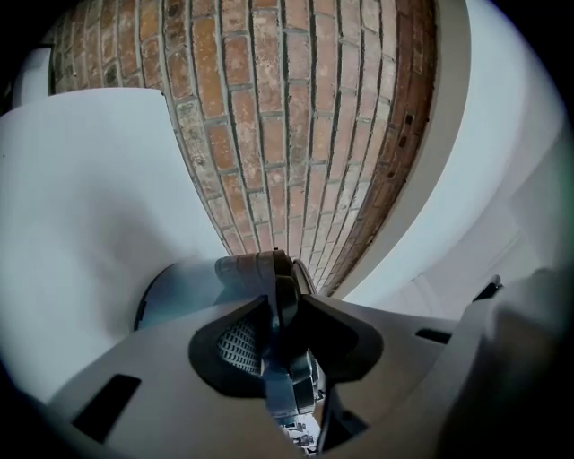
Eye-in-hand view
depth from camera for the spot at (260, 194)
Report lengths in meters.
0.36 meters
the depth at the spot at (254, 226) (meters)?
0.44 meters
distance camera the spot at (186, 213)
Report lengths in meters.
0.25 meters
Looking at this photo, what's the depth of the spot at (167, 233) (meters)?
0.18 meters
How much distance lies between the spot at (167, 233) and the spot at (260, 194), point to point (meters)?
0.25 meters
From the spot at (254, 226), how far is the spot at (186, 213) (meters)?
0.22 meters
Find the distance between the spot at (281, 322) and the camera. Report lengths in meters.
0.09 meters
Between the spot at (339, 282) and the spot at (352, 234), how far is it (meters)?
0.62 meters
